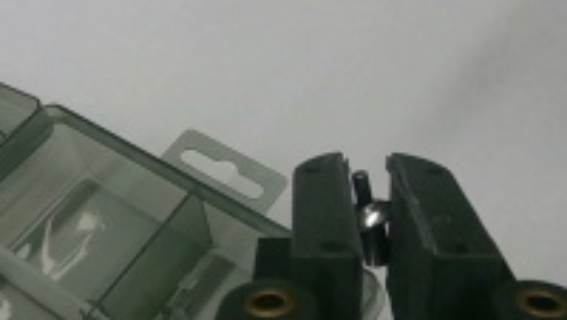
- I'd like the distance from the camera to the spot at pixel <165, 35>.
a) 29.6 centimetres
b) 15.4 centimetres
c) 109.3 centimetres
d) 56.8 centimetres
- a)
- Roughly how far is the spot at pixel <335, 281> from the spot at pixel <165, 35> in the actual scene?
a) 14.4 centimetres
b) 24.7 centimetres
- b)
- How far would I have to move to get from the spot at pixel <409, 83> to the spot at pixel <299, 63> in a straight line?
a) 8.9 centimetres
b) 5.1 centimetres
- b)
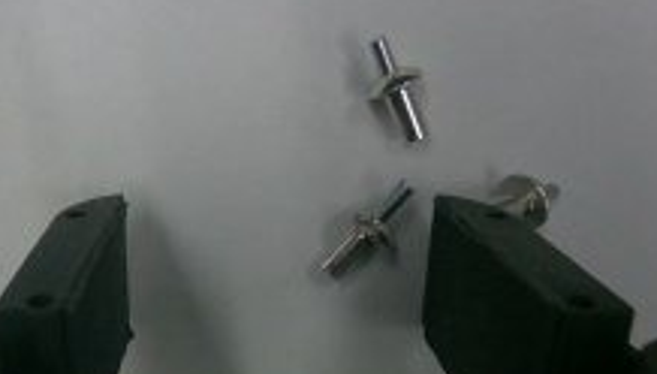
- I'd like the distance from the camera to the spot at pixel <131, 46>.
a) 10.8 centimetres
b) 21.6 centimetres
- a)
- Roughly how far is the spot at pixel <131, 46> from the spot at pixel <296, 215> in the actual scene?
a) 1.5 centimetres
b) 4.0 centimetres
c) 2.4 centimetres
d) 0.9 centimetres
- b)
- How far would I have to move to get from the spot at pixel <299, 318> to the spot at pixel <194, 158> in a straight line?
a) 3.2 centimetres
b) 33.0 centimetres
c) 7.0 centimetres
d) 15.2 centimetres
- a)
